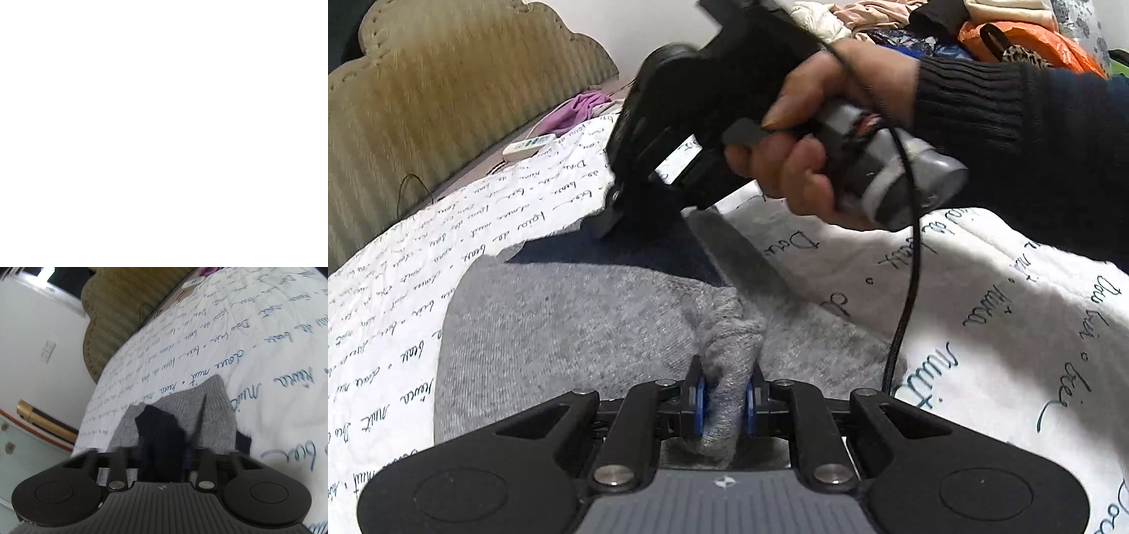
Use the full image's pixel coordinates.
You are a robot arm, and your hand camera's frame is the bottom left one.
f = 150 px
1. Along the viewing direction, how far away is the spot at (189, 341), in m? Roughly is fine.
0.29 m.
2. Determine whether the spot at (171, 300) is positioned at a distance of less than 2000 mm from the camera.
Yes.
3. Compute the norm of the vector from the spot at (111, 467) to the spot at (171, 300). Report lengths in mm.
999 mm.
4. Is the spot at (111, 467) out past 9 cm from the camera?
No.
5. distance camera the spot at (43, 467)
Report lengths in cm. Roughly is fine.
93 cm.
